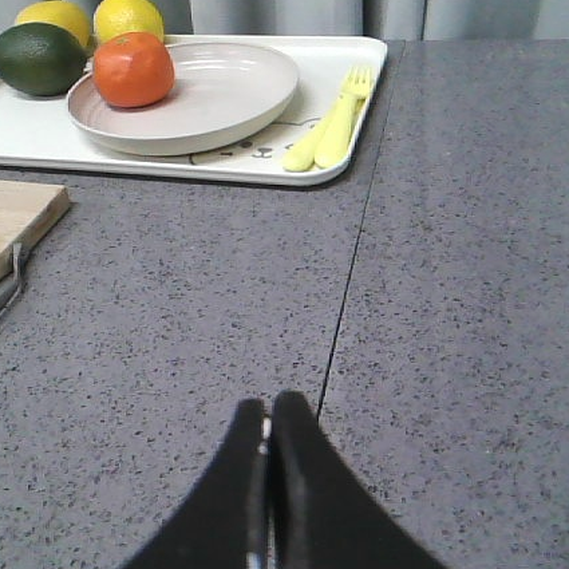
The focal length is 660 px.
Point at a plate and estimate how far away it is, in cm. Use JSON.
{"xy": [234, 87], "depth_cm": 62.2}
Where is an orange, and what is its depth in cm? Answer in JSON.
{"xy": [133, 66], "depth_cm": 55.8}
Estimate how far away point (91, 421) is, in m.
0.323
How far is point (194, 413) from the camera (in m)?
0.322
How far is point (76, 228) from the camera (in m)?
0.459
